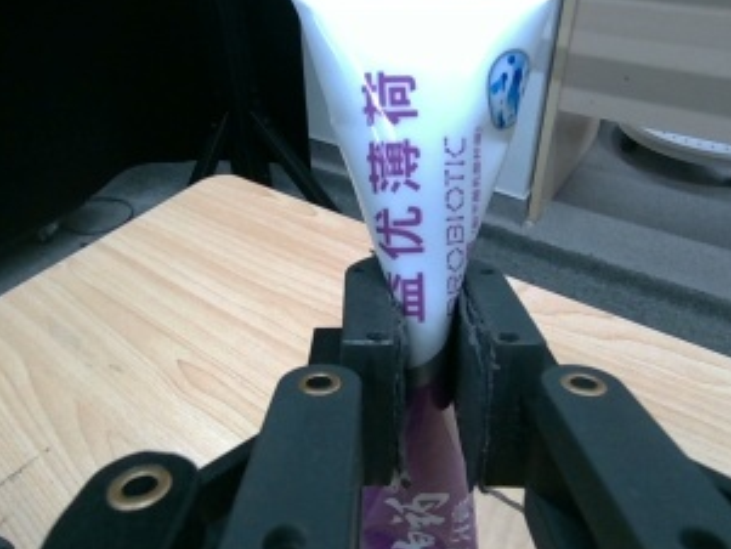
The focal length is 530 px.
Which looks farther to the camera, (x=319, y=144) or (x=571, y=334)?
(x=319, y=144)

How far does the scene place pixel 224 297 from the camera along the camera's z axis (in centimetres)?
37.3

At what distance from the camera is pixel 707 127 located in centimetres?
106.7

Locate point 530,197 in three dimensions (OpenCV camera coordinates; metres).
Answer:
(0.439, -0.203, 1.392)

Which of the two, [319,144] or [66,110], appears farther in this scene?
[319,144]

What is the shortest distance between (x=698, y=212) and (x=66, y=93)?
1.674 meters

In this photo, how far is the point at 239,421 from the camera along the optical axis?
293mm

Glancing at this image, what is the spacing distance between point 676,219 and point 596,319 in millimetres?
1271

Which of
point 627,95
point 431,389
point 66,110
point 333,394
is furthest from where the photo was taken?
point 66,110

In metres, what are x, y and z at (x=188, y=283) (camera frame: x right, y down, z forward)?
(-0.129, 0.006, 0.388)

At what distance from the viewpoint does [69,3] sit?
3.966 ft

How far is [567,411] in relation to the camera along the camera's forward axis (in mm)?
65

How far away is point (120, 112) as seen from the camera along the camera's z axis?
4.718 ft

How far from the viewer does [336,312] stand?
0.355 metres

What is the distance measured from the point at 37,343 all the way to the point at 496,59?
1.209ft

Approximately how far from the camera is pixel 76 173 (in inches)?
56.06

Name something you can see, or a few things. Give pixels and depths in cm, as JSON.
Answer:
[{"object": "tube", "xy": [426, 159], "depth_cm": 7.7}]

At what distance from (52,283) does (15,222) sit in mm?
1175
